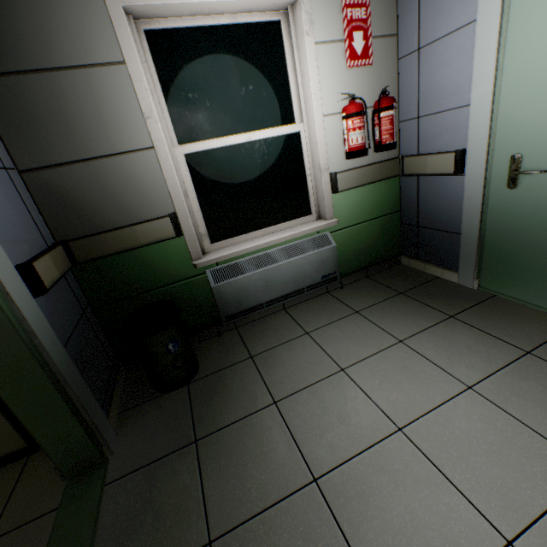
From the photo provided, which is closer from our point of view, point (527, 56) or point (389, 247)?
point (527, 56)

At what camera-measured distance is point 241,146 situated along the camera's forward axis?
7.35 feet

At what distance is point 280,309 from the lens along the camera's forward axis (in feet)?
8.84

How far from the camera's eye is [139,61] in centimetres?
175

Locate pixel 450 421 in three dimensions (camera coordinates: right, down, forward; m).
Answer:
(0.90, 0.75, 1.39)

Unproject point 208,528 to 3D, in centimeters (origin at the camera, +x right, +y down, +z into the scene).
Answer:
(-28, 110, 118)

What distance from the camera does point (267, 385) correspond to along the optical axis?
1.85 meters

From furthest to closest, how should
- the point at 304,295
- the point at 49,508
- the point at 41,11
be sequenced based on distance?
1. the point at 304,295
2. the point at 41,11
3. the point at 49,508

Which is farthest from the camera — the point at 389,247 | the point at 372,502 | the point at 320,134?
the point at 389,247

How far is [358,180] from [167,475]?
2589mm

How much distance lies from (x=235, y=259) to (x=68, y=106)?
148 centimetres

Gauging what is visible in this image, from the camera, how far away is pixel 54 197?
5.89 ft

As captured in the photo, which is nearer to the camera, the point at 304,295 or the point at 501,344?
the point at 501,344

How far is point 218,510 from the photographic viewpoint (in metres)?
1.23

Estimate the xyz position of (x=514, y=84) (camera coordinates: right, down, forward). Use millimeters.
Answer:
(1505, -1184, 1711)

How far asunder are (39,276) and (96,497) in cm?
116

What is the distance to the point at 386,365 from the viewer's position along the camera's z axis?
180 centimetres

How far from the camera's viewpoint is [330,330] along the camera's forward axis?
2.26 meters

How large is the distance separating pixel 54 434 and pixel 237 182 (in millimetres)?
2004

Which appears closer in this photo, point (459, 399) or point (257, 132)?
point (459, 399)

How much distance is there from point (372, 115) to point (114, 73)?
2.00 m

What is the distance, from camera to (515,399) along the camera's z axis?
4.68 ft

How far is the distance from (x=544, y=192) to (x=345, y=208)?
1372 millimetres
